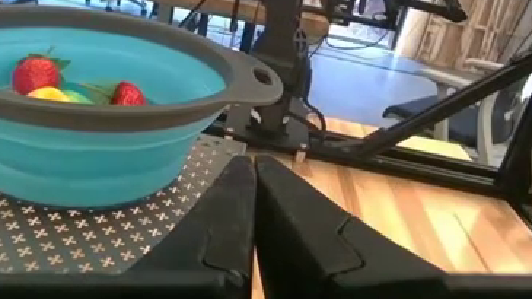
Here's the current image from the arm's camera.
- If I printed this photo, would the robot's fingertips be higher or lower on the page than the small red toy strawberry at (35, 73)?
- Lower.
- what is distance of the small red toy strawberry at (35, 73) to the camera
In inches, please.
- 12.3 inches.
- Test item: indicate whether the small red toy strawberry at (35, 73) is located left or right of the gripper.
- Left.
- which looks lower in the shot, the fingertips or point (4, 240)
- Point (4, 240).
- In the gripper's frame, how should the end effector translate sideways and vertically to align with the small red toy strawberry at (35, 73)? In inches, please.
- Left: 5.1 inches, down: 1.5 inches.
